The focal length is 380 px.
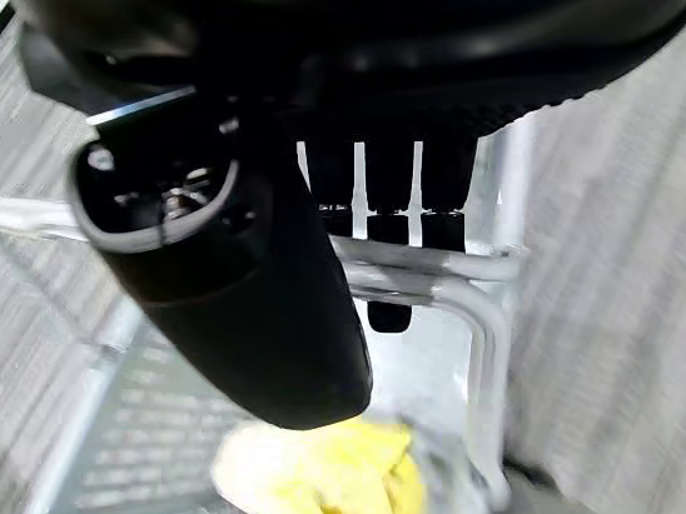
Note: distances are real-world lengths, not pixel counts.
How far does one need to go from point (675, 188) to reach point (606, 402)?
1.123 feet

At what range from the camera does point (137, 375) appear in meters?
0.279

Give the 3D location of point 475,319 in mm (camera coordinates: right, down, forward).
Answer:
(49, 23, 138)

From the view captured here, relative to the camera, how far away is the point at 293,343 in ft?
0.232

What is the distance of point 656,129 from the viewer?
1.948 ft

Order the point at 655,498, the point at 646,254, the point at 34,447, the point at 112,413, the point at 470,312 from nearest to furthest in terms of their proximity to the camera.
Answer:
the point at 470,312 → the point at 112,413 → the point at 655,498 → the point at 646,254 → the point at 34,447

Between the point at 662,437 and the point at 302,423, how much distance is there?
603 millimetres

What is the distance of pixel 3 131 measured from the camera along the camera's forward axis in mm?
1501

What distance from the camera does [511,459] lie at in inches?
20.70

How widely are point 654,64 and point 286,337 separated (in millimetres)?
856

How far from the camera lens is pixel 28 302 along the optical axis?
3.567 feet

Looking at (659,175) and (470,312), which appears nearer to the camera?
(470,312)

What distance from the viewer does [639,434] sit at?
480mm

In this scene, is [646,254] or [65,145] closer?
[646,254]

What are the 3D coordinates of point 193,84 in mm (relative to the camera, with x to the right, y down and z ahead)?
(-20, -23, 52)

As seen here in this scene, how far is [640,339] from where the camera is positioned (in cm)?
51.3

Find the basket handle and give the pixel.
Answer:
[424, 268]

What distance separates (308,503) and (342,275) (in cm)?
28.1
